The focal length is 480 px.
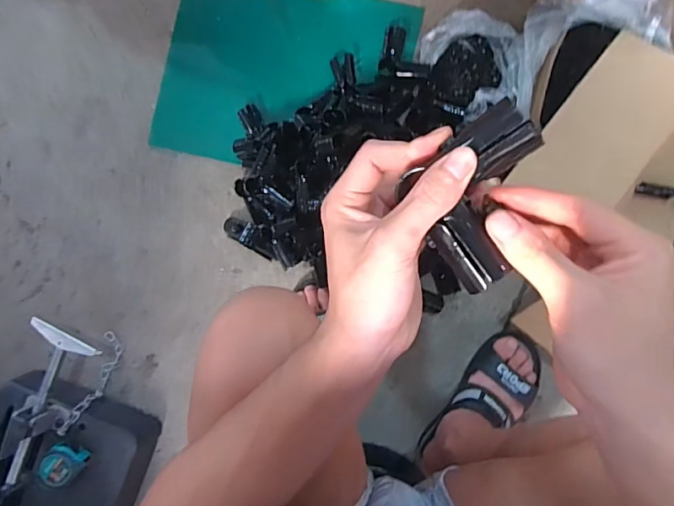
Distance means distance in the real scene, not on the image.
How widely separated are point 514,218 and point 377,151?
0.09 m

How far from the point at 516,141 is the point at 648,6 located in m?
0.57

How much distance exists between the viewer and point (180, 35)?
80.6 cm

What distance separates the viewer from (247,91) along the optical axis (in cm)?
81.4

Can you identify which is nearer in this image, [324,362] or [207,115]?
[324,362]

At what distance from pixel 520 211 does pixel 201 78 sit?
2.274 ft

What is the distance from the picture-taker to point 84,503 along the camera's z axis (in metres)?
0.76

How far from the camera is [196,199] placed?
31.92 inches

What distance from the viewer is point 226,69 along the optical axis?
81.3cm

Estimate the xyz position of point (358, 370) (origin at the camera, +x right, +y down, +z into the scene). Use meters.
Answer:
(0.013, 0.071, 0.287)

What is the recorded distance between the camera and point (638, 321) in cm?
24.1

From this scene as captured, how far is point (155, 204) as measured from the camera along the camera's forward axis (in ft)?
2.68

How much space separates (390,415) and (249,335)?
48.6 centimetres

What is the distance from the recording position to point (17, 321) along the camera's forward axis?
82.7 cm

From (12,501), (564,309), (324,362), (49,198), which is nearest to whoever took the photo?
(564,309)

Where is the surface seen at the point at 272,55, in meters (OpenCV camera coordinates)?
(-0.109, -0.336, 0.811)

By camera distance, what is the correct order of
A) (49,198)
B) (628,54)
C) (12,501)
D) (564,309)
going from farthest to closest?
(49,198) > (12,501) > (628,54) > (564,309)

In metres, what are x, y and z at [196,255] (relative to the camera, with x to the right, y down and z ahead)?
(-0.237, 0.005, 0.808)

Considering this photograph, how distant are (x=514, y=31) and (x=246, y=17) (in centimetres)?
43.4

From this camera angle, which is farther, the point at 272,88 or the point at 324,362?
the point at 272,88

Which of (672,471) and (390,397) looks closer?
(672,471)

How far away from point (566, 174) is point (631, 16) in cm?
23.1

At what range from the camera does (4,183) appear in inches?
32.80
